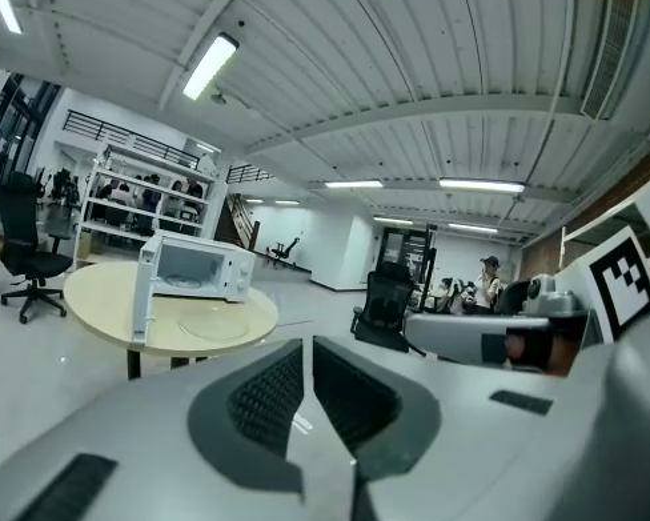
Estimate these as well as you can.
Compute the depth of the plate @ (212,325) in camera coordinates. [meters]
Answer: About 0.634 meters
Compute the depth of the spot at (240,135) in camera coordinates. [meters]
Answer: About 3.186 meters
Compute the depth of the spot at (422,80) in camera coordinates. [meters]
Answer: About 1.404 meters
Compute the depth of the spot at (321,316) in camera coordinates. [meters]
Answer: About 3.401 meters
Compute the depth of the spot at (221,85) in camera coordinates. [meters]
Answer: About 1.773 meters
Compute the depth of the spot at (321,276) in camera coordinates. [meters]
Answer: About 5.601 meters
